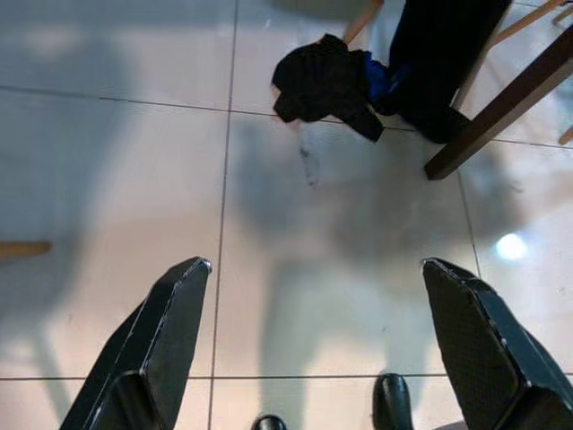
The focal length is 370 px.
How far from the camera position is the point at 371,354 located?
0.736 metres

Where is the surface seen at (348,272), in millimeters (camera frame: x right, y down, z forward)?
(136, 126, 808)

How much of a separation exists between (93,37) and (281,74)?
18.51 inches

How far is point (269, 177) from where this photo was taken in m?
0.857

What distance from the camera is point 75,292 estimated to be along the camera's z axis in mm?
697

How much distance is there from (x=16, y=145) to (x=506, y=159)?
3.987 ft

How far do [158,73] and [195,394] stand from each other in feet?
2.383

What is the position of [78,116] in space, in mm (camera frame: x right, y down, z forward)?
(-481, -228, 849)

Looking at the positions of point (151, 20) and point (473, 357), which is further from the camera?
point (151, 20)

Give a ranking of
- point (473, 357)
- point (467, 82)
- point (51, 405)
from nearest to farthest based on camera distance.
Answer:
point (473, 357) < point (51, 405) < point (467, 82)

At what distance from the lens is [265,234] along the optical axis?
810 mm

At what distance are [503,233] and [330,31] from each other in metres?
0.720

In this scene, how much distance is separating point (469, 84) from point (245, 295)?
2.384 feet

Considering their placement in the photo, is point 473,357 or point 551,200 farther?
point 551,200

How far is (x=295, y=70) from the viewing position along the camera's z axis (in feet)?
3.086

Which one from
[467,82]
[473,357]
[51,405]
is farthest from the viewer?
[467,82]

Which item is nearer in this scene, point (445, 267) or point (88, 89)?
point (445, 267)

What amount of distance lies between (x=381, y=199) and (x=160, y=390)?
33.44 inches

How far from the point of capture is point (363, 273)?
2.666 feet

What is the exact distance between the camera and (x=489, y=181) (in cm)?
95.1

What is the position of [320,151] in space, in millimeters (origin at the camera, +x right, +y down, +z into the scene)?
(84, -156, 900)

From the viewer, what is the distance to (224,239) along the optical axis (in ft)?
2.585

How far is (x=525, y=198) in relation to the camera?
95.1 centimetres
